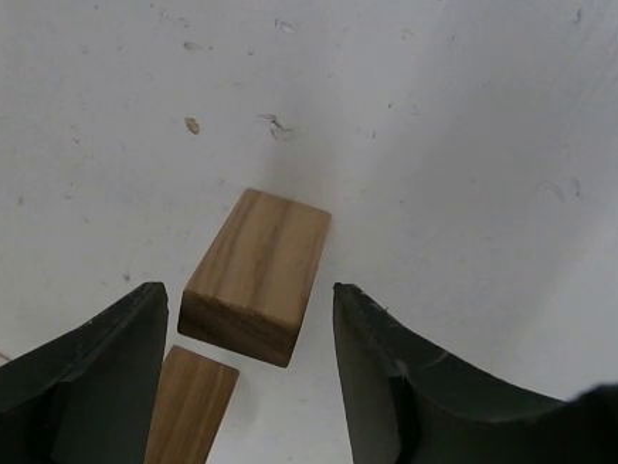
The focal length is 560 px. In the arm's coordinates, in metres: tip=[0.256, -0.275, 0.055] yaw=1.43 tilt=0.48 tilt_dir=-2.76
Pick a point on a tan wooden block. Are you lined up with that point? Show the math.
Tan wooden block: at (245, 295)
Spot straight below the gripper: (245, 293)
Offset right in the picture ≈ 0.004 m
Offset up in the picture ≈ 0.008 m
Picture right, in the arm's axes = (cos(yaw), sin(yaw)) = (cos(1.43), sin(1.43)) = (0.140, 0.990)
Picture up, in the arm's axes = (-sin(yaw), cos(yaw)) = (-0.990, 0.140)
Move = offset right × picture right + offset up × picture up = 0.004 × (0.140, 0.990) + 0.008 × (-0.990, 0.140) = (-0.007, 0.005) m
New position = tip + move = (0.256, -0.275) + (-0.007, 0.005) = (0.249, -0.270) m
Length of the move = √((-0.007)² + 0.005²) = 0.009 m
Lined up (within 0.02 m)? 0.009 < 0.02, so yes
